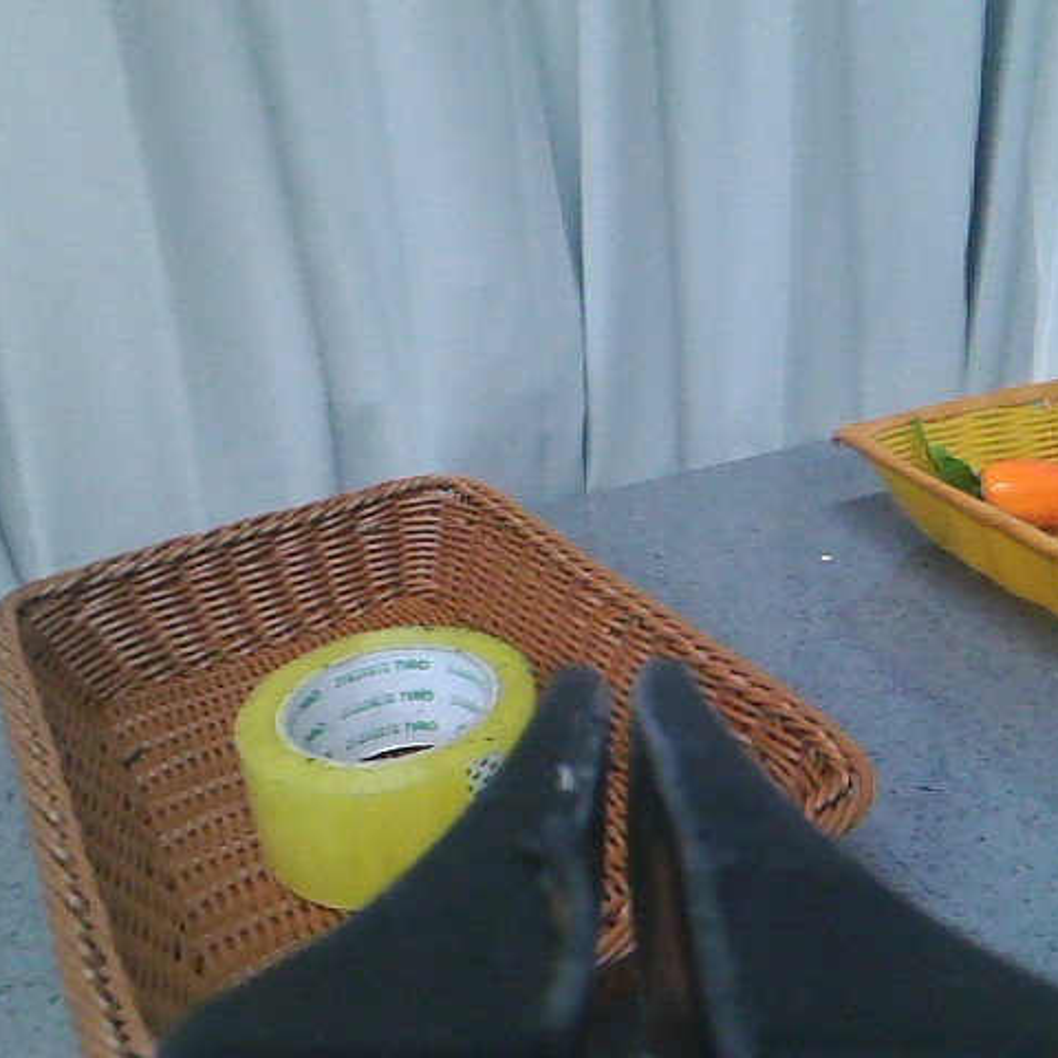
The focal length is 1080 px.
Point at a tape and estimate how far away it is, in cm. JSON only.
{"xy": [378, 732], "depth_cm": 43.9}
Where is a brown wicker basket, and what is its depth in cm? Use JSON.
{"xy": [128, 660], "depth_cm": 52.3}
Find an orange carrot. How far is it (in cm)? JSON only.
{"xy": [1043, 494], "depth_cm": 62.2}
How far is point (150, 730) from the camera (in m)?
0.489
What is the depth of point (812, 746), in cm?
37.7
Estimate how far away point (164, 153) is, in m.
0.571
